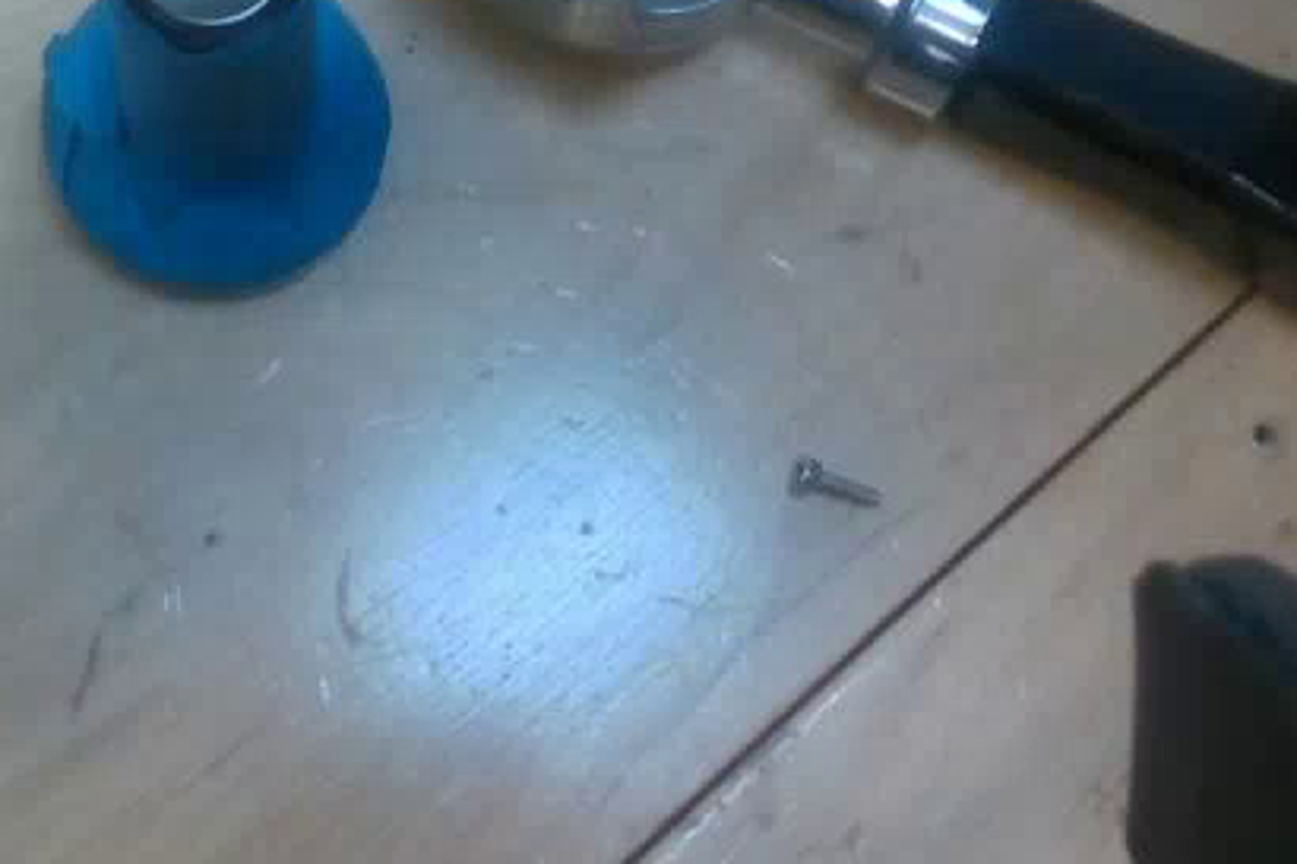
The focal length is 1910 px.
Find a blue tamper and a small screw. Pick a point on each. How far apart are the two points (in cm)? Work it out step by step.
Blue tamper: at (213, 102), depth ~ 23.7 cm
Small screw: at (811, 476), depth ~ 28.8 cm
Offset across the image ~ 9.9 cm
Depth offset = 28.8 - 23.7 = 5.1 cm
Straight-line distance = sqrt(offset across the image**2 + depth offset**2) = sqrt(9.9**2 + 5.1**2) = 11.1 cm
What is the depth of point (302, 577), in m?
0.277
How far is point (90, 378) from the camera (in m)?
0.280
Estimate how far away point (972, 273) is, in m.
0.298
